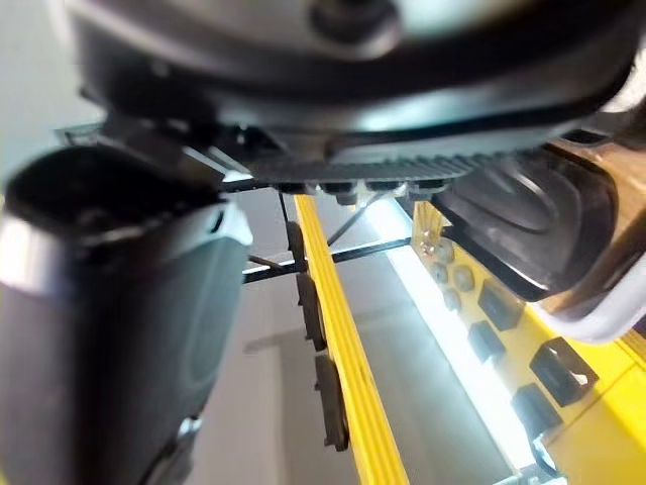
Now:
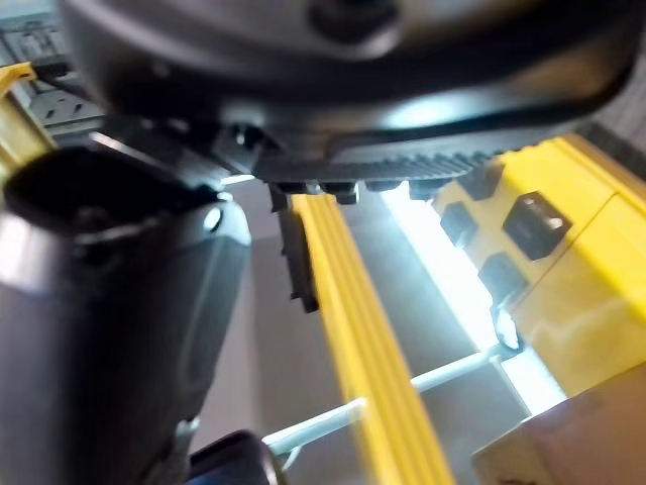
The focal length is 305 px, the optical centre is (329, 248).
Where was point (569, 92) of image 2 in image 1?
on the gripper
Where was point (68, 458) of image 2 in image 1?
on the gripper
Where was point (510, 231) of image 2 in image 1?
[538, 373]
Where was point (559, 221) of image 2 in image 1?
[584, 378]
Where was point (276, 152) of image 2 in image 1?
on the gripper
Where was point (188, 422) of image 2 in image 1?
on the gripper
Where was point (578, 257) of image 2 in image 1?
[606, 412]
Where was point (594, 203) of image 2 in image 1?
[615, 366]
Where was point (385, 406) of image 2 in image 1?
out of view
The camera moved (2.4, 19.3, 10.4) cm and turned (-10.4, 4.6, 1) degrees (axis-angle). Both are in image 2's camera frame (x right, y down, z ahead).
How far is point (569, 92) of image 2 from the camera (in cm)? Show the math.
In image 1: it moves with the camera, so can't triangulate
Depth ≈ 4.7 cm
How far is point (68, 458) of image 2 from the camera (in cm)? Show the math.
In image 1: it moves with the camera, so can't triangulate
Depth ≈ 4.7 cm
